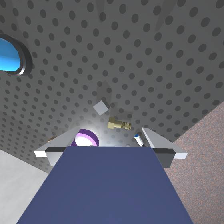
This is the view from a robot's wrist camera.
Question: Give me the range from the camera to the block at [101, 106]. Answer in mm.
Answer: 208mm

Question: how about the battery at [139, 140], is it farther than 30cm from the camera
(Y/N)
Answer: N

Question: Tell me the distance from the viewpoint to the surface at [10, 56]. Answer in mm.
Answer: 182mm

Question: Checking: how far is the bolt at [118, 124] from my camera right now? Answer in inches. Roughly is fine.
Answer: 9in

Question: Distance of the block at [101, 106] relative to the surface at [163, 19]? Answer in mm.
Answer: 216mm

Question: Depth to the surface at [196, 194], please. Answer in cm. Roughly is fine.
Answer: 152cm

